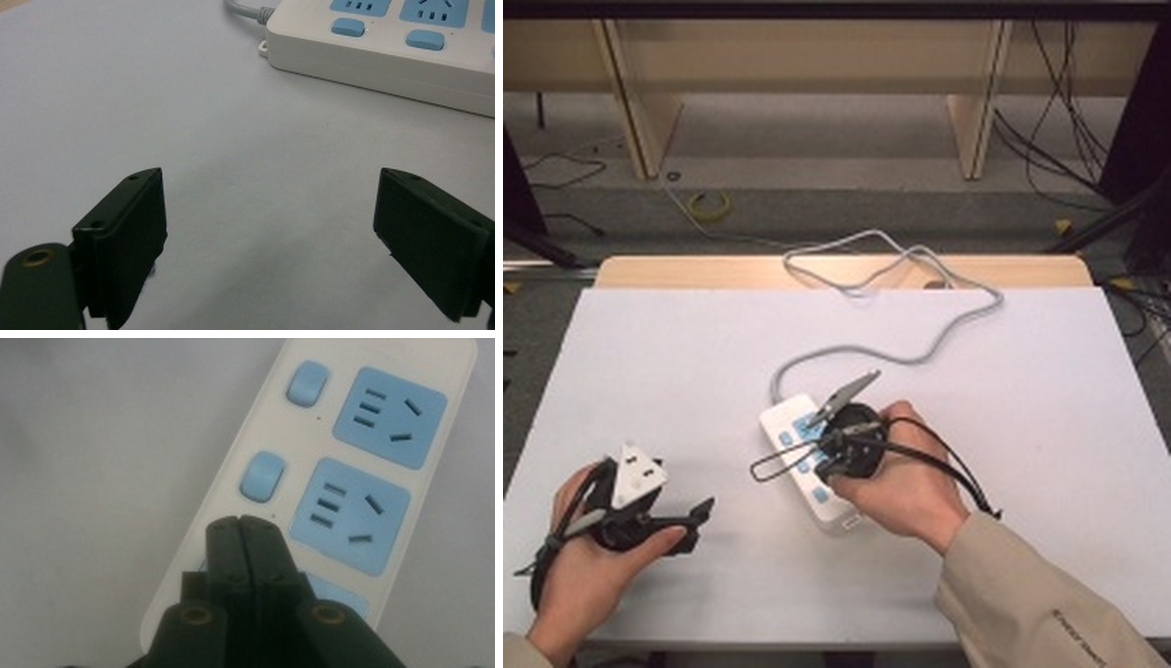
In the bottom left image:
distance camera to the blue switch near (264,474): 6 inches
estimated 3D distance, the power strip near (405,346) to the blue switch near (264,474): 3 inches
